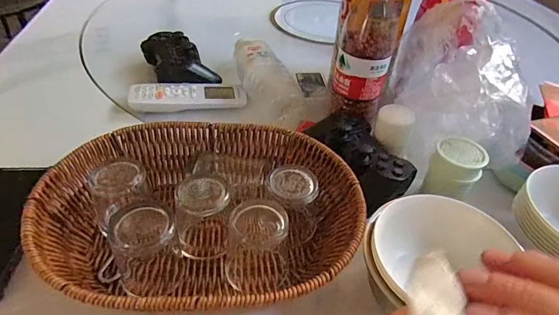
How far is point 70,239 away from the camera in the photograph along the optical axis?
32.9cm

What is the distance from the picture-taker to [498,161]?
15.92 inches

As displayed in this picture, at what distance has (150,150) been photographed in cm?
39.8

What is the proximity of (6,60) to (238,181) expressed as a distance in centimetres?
52.1

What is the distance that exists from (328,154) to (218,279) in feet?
0.512

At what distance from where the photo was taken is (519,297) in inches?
6.41

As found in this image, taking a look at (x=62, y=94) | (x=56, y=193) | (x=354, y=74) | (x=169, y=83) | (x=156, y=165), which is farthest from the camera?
(x=62, y=94)

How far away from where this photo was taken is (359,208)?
1.059 ft

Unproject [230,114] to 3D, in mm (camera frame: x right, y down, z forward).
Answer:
(-69, -61, 535)

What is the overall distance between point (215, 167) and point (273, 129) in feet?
0.243

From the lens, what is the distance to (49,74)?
0.728 metres

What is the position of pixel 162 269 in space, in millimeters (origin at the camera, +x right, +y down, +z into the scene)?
(-102, 98, 333)

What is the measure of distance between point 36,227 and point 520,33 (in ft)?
3.459

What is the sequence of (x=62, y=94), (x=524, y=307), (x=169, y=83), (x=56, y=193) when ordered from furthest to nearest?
(x=62, y=94) > (x=169, y=83) > (x=56, y=193) > (x=524, y=307)

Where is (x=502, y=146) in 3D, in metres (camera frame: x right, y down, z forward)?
(0.228, -0.011, 0.390)

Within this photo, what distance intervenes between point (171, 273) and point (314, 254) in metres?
0.128

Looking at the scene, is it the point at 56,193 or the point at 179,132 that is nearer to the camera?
the point at 56,193

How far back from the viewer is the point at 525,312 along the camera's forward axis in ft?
0.518

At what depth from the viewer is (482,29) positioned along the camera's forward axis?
1.427 ft

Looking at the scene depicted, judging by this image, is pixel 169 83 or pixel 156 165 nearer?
pixel 156 165

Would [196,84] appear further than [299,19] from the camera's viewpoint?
No

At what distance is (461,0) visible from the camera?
439mm

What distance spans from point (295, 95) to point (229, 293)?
264 millimetres
